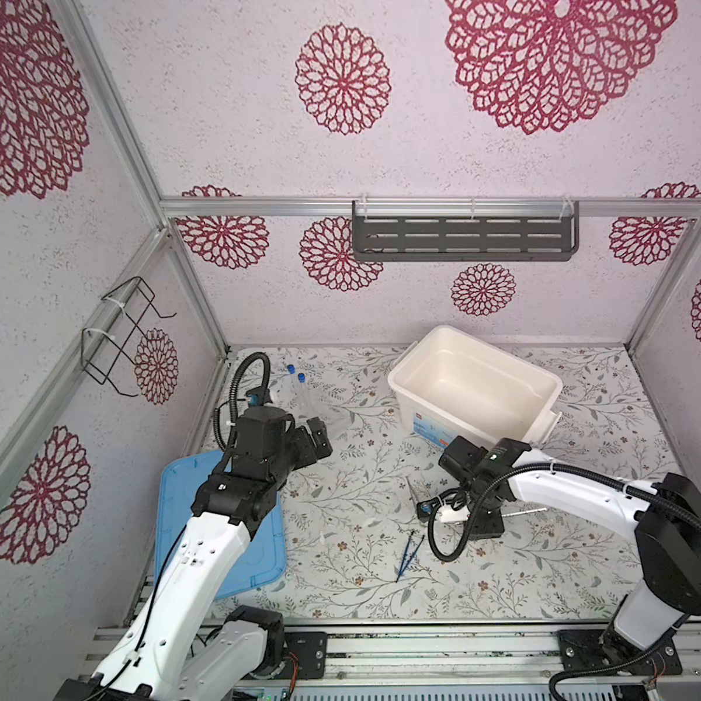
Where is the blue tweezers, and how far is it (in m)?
(405, 562), 0.858 m
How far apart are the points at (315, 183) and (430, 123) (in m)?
0.27
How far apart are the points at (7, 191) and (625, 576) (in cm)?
119.4
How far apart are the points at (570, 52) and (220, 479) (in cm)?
89.3
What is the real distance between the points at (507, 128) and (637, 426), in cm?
74.1
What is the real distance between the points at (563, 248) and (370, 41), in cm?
53.9
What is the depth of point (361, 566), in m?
0.86
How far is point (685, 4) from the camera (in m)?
0.71
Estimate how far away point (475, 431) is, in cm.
85.4
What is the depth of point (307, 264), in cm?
108.3
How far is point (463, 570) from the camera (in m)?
0.85
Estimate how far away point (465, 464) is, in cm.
68.8
